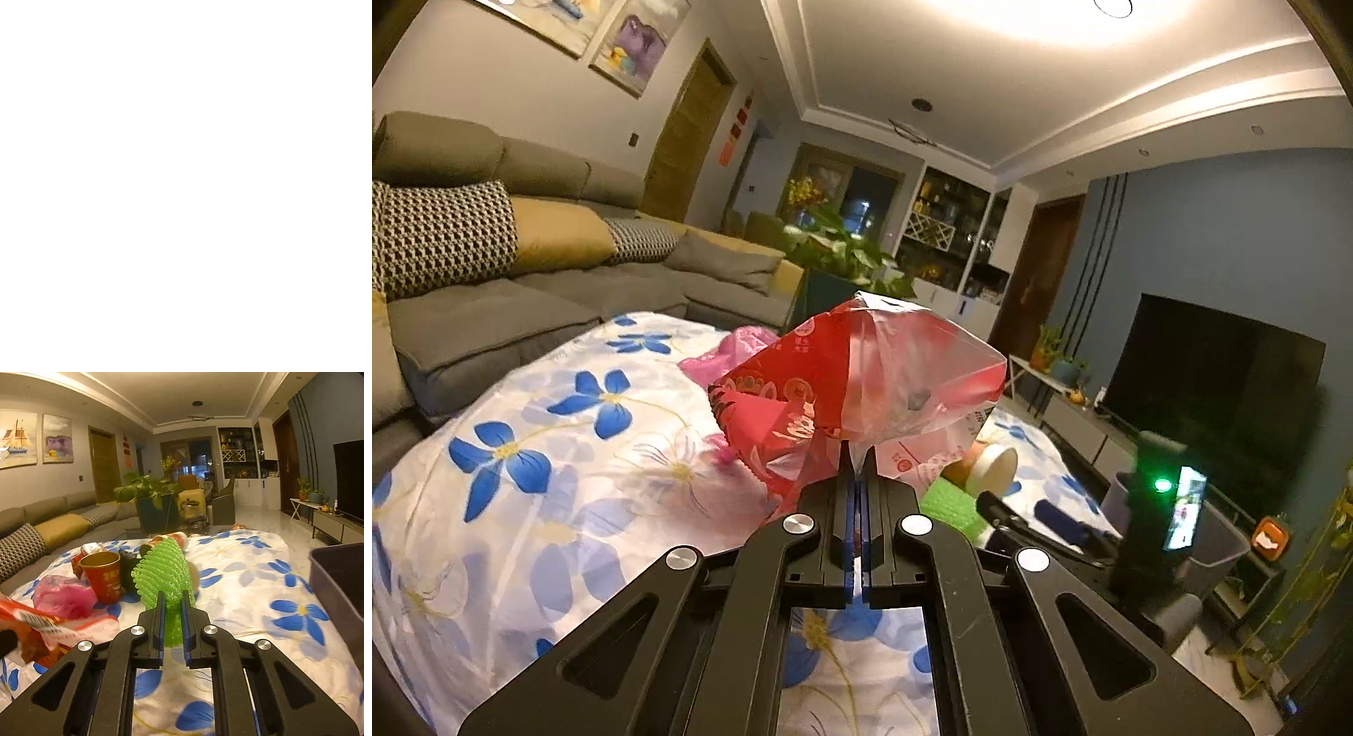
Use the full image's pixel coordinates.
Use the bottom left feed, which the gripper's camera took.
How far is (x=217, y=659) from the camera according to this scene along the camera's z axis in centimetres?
6.1

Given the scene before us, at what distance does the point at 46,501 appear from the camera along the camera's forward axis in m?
1.43

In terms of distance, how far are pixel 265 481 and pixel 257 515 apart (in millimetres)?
1408

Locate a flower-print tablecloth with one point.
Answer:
(244, 585)

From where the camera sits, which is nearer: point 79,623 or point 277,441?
point 79,623

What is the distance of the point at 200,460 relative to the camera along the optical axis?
4407 millimetres

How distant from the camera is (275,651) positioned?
2.31 inches

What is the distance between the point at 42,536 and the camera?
116.5 cm

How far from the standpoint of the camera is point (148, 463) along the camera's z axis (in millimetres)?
4687

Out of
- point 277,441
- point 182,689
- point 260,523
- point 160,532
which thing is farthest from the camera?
point 277,441

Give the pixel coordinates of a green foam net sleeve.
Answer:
(165, 568)

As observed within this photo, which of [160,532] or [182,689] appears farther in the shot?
[160,532]

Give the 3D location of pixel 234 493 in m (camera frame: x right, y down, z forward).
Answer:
(1.491, -1.674, 4.498)

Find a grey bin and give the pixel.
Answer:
(356, 590)

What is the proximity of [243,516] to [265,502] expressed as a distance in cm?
134.4

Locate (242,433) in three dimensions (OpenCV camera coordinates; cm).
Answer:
(173.2, -333.2, 376.2)

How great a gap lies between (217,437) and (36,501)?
4.58 metres

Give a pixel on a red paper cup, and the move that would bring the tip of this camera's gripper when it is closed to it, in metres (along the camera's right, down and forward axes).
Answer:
(104,576), offset (-0.119, 0.000, 0.130)

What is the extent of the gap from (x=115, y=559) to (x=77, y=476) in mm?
2608

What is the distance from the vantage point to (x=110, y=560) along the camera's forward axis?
30.3 cm

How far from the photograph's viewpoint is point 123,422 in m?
2.88
